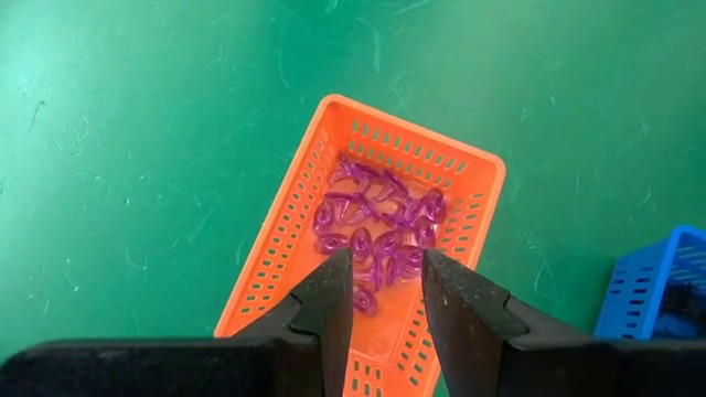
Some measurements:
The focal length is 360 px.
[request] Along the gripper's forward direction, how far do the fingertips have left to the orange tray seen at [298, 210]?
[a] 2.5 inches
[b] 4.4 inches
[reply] b
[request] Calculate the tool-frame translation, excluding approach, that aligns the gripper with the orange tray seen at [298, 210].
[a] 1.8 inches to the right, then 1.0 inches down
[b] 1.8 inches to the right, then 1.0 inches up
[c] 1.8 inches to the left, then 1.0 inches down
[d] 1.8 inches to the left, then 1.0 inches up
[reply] c
